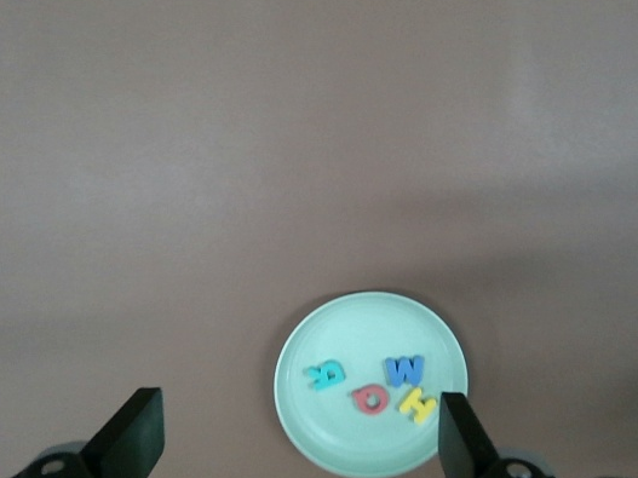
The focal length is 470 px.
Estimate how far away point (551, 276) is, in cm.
50.3
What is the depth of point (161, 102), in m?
0.471
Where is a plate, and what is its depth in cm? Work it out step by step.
Pixel: (356, 361)
Edges: (324, 468), (411, 299)
Size in pixels = √((411 - 324)² + (468 - 299)²) = 190 px
Real size ≈ 20.0 cm
Distance from the camera = focal length × real size / size in pixels = 470 × 20.0 / 190 = 49.5 cm
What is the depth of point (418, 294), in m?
0.500
